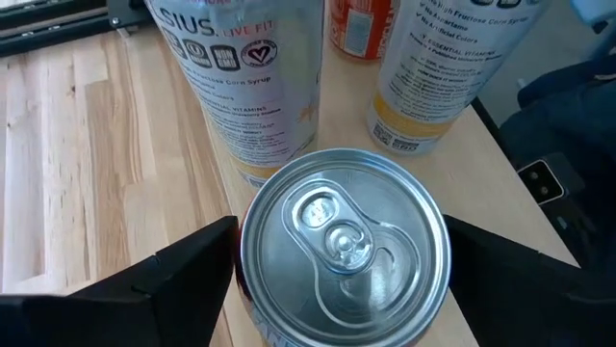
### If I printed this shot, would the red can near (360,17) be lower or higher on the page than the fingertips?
higher

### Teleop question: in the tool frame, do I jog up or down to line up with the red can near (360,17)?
up

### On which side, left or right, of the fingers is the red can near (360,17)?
right

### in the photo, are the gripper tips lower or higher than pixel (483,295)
higher

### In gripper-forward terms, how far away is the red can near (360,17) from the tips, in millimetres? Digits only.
146

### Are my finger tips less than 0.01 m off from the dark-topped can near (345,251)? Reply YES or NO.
NO

